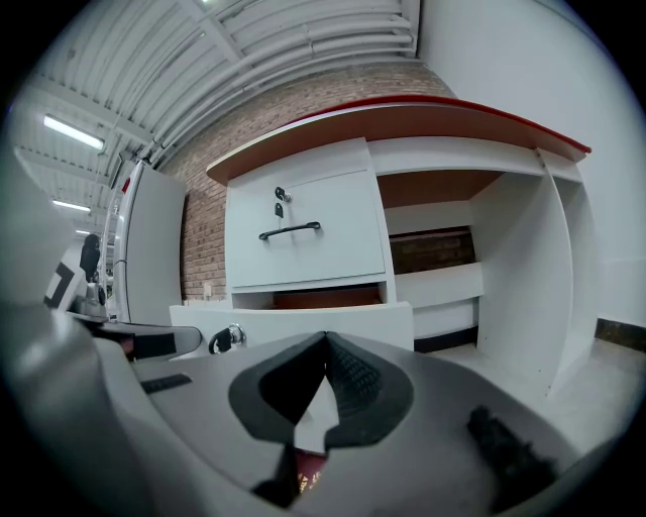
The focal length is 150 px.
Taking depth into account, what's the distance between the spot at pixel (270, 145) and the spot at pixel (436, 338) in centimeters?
97.8 cm
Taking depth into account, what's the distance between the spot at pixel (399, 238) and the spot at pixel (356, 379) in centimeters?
78.1 cm
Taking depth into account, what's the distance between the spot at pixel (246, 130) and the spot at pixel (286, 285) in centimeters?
164.9 cm
